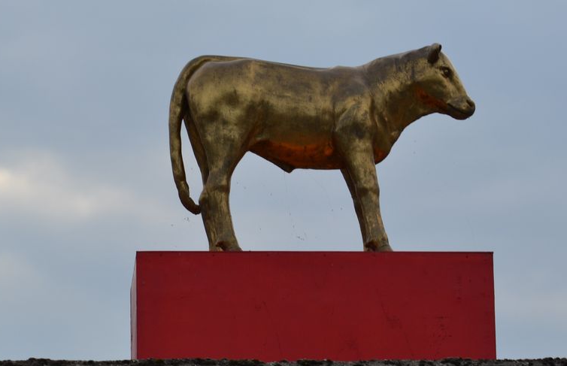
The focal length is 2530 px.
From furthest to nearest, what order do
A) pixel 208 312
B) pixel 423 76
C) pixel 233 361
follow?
pixel 423 76, pixel 208 312, pixel 233 361

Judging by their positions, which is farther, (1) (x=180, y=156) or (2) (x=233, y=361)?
(1) (x=180, y=156)

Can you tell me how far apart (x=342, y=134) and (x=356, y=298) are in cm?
198

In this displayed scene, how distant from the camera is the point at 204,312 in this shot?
13.9m

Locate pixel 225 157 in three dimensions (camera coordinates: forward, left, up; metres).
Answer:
(15.51, 0.36, 0.16)

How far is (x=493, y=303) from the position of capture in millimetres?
14513

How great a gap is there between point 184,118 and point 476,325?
2723mm

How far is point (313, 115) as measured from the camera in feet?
52.0

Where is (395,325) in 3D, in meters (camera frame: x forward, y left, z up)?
(14.11, -0.63, -0.79)

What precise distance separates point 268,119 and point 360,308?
2090 millimetres

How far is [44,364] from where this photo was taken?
1022cm

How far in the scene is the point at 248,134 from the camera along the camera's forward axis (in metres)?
15.7

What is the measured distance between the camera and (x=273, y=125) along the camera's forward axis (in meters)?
15.8

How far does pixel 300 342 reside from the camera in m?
13.8

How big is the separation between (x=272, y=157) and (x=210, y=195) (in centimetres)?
65

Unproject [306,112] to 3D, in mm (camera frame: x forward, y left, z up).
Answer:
(15834, -143, 442)

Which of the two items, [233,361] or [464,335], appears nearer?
[233,361]

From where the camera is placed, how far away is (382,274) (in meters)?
14.2

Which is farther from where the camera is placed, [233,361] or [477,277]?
[477,277]

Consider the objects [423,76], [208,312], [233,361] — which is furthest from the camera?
[423,76]

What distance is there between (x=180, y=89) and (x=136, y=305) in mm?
2418

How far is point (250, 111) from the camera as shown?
51.4ft

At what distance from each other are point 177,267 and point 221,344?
499mm
